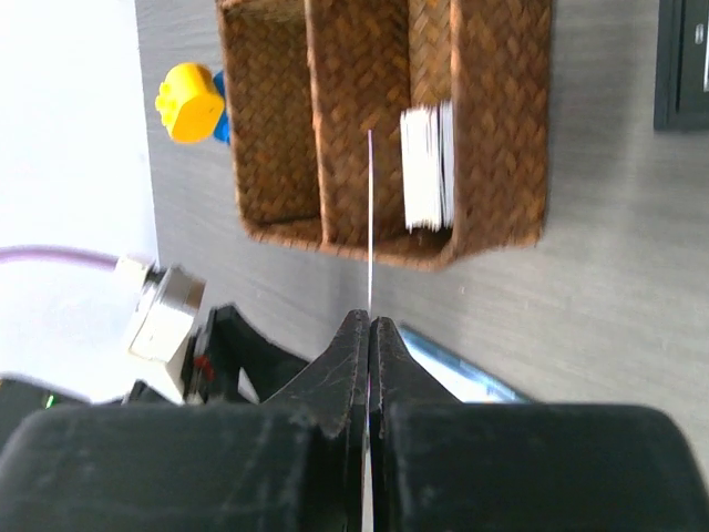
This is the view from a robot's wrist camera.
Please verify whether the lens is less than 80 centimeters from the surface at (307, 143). Yep
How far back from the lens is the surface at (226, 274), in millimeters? 546 millimeters
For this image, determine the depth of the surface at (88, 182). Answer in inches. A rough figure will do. 27 inches
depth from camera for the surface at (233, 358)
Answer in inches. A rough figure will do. 14 inches
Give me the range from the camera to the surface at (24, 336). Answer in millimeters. 684 millimeters
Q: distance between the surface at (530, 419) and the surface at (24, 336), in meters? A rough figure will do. 0.81 meters
